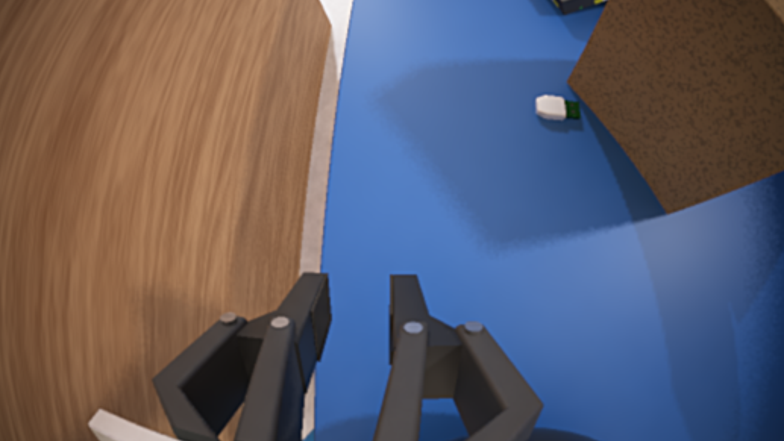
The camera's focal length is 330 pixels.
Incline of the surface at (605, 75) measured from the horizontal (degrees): 90
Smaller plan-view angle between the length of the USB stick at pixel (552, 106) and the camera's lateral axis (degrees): 5
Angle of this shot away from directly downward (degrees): 13
